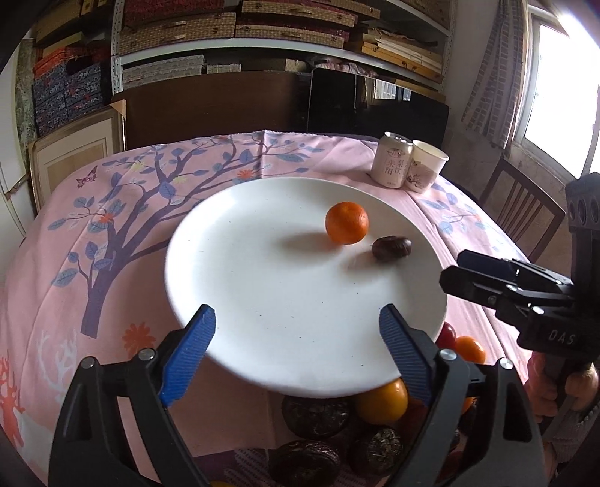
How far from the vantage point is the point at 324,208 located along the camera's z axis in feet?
0.940

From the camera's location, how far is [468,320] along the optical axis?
193 mm

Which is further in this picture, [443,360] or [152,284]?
[152,284]

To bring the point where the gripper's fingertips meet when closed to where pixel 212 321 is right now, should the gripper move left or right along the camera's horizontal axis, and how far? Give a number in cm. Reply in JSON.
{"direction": "left", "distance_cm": 4.2}

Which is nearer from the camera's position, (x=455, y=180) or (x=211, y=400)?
(x=211, y=400)

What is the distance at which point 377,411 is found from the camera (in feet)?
0.364

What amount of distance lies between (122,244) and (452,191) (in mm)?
571

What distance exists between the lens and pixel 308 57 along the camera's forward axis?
91.8 cm

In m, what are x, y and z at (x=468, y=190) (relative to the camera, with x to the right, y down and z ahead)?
(1.133, -0.370, 1.184)

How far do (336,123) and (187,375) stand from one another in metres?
1.156

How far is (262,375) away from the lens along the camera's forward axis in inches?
4.52

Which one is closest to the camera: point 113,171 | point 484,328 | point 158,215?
point 484,328

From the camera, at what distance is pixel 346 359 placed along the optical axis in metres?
0.152

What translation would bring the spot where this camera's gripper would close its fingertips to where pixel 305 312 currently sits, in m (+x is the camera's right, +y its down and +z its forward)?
(0.007, 0.018, 0.051)

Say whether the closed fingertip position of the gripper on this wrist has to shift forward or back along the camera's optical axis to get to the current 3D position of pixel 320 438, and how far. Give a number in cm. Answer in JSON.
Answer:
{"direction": "back", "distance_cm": 2.6}

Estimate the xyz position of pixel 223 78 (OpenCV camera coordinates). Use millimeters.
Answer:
(-322, -739, 777)

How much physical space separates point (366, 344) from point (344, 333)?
20 millimetres

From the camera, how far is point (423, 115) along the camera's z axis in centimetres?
106.8

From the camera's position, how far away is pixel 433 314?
6.28 inches

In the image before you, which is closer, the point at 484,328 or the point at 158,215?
the point at 484,328

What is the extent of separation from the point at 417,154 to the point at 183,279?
1.290 feet

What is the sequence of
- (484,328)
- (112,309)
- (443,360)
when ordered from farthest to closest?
(484,328), (112,309), (443,360)

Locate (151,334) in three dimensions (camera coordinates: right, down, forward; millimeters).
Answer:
(-119, 72, 151)

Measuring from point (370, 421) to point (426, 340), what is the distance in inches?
3.34

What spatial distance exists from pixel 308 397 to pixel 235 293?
10.7 cm

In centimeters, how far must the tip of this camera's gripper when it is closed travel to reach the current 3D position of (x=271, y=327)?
4.9

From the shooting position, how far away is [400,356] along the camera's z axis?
8.4cm
